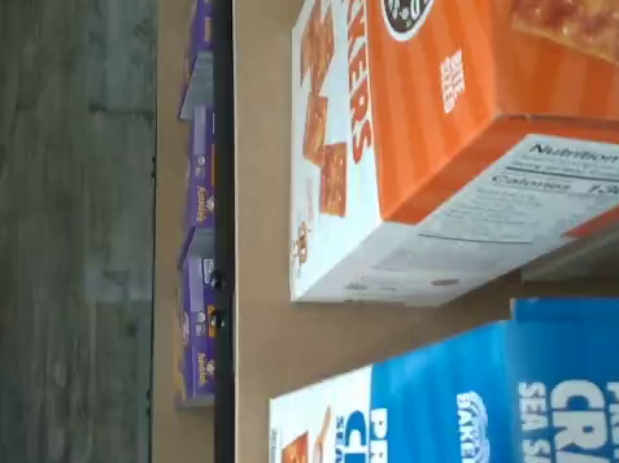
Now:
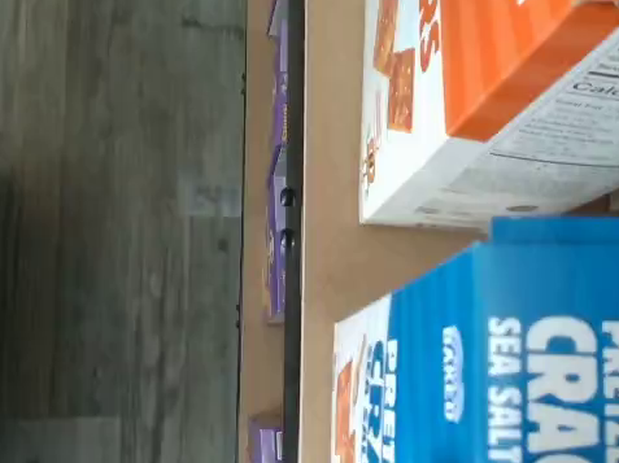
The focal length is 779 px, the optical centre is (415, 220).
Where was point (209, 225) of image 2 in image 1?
[117, 309]
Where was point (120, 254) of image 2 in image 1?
[21, 344]
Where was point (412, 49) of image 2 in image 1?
[343, 143]
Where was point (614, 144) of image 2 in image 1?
[526, 225]
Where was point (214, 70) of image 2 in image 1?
[123, 153]
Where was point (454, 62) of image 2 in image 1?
[387, 157]
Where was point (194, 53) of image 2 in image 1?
[101, 137]
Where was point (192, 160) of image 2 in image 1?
[99, 243]
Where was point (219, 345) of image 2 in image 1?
[128, 435]
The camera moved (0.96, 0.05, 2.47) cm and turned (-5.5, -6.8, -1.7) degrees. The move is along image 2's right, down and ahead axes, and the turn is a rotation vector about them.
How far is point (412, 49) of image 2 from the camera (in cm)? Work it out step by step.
In image 1: (343, 143)
Lens distortion: small
Corrected for the turn = (343, 143) rotated by (5.5, 6.8, 1.7) degrees = (439, 66)
Parallax in x = 439 − 412 = 27 px
Pixels from centre = 439 − 415 = 24 px
Depth = (focal length × move right − pixels from centre × move ahead) ÷ parallax = (779 × 0.96 − 24 × 2.47) ÷ 27 = (747.84 − 59.28) ÷ 27 = 688.56 ÷ 27 = 25.5 cm
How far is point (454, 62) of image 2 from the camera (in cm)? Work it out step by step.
In image 1: (387, 157)
Lens distortion: small
Corrected for the turn = (387, 157) rotated by (5.5, 6.8, 1.7) degrees = (483, 81)
Parallax in x = 483 − 454 = 29 px
Pixels from centre = 483 − 415 = 68 px
Depth = (focal length × move right − pixels from centre × move ahead) ÷ parallax = (779 × 0.96 − 68 × 2.47) ÷ 29 = (747.84 − 167.96) ÷ 29 = 579.88 ÷ 29 = 20.0 cm
